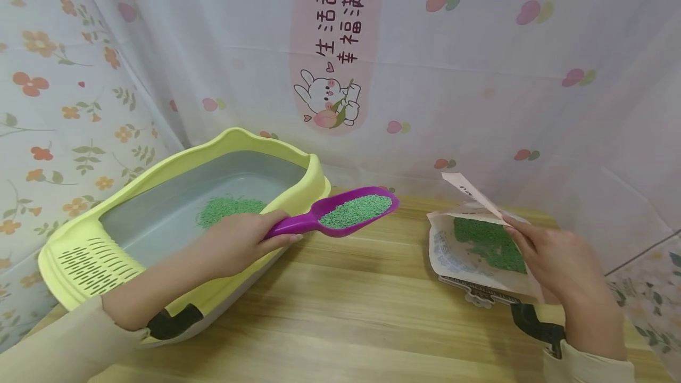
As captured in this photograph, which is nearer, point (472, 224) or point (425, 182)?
point (472, 224)

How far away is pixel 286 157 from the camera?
62.0 cm

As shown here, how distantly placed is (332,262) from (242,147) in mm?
362

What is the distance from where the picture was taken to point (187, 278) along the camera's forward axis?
0.251 meters

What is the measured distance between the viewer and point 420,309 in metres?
0.449

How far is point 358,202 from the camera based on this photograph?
0.396 m

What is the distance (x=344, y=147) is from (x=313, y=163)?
0.458ft

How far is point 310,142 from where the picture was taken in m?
0.622

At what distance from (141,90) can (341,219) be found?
1.752 ft

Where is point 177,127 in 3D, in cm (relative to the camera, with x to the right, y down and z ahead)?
(-41.1, -18.5, 64.6)

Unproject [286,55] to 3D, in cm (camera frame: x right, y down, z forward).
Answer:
(-9.9, -29.9, 49.2)

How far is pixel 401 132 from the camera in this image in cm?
55.5

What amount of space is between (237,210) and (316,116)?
0.302 metres

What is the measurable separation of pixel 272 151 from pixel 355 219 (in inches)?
13.16

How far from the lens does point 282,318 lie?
42.5cm

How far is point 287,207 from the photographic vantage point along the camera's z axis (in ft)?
1.456

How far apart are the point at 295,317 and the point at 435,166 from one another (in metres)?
0.480

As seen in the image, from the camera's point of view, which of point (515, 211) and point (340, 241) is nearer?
point (340, 241)

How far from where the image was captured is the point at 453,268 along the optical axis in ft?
1.627

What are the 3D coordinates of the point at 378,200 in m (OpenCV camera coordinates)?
(0.066, 0.014, 0.396)
